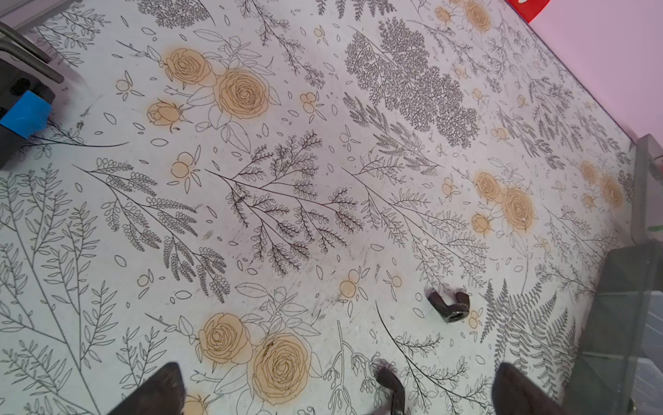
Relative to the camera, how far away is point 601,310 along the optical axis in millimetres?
306

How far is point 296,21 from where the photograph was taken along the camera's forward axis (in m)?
0.275

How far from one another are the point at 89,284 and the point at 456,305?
0.245 meters

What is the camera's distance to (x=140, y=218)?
0.199 metres

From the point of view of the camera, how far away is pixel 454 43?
13.51 inches

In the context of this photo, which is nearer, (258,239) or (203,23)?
(258,239)

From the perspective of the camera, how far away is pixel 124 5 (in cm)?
22.6

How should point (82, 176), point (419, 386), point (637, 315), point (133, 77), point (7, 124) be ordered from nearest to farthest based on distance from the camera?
1. point (7, 124)
2. point (82, 176)
3. point (133, 77)
4. point (419, 386)
5. point (637, 315)

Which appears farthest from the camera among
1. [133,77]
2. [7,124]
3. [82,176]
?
[133,77]

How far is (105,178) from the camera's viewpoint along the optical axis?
0.198m

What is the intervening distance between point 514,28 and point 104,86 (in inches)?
17.45

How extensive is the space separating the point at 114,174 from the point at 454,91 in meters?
0.307

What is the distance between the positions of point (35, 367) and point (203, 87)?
181 mm

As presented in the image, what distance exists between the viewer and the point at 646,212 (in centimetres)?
33.4

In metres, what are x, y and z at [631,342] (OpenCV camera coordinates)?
(0.254, 0.106, 0.261)

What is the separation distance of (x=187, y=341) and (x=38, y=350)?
0.070 metres

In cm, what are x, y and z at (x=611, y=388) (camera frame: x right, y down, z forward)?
(22.6, 13.5, 25.1)

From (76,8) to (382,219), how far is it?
255mm

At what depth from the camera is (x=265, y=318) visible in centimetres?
21.1

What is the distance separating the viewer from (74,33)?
21.0 cm

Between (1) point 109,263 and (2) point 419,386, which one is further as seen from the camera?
(2) point 419,386

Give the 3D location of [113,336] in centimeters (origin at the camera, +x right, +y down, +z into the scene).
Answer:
(-12.1, 6.7, 18.2)
